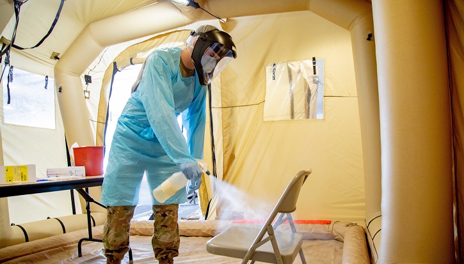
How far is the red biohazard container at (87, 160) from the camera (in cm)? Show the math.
Edges: (74, 160), (103, 160)
True span ~ 23.1 cm
Apparent span = 103 - 74 = 29 px
Focal length ~ 310 px
Distance = focal length * true span / apparent span = 310 * 23.1 / 29 = 246.9 cm
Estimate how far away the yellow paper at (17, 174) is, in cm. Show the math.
Edges: (5, 174), (28, 174)
True span ~ 13.4 cm
Apparent span = 28 - 5 = 23 px
Distance = focal length * true span / apparent span = 310 * 13.4 / 23 = 180.6 cm
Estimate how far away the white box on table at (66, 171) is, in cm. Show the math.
Edges: (46, 172), (85, 171)
True span ~ 27.5 cm
Apparent span = sqrt((85 - 46)**2 + (172 - 171)**2) = 39 px
Distance = focal length * true span / apparent span = 310 * 27.5 / 39 = 218.6 cm
